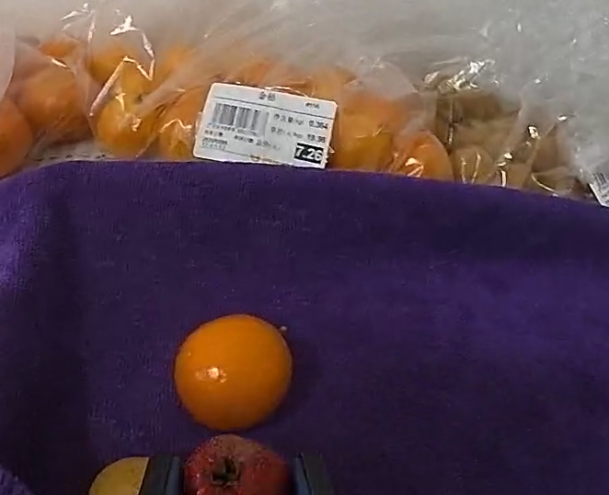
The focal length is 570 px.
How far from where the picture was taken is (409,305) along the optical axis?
0.203 m

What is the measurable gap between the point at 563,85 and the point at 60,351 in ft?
0.910

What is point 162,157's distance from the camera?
24.2 cm

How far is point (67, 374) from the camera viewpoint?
0.148 metres

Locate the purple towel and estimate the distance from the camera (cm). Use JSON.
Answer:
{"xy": [474, 331], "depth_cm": 20.0}

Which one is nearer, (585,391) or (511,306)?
(585,391)

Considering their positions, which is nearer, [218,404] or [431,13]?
[218,404]

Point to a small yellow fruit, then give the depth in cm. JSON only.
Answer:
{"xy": [120, 486], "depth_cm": 11.4}

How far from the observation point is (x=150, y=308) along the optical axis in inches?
6.95

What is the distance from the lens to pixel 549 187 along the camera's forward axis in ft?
0.806

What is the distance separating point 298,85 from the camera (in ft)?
0.826

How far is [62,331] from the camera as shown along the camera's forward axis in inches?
6.02

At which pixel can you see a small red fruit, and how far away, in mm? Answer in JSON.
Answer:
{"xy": [235, 486], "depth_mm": 102}

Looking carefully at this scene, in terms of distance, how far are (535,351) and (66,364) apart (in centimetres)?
16.4

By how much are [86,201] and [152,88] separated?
0.086 m

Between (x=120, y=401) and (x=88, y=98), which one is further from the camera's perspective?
(x=88, y=98)

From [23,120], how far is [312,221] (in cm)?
14.5

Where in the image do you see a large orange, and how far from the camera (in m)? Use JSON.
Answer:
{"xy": [233, 370], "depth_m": 0.142}

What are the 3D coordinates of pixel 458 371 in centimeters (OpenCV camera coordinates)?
(5.3, 4.1, 18.6)

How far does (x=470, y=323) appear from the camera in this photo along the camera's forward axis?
20.3cm

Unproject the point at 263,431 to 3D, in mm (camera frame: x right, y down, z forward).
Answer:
(-11, 52, 156)
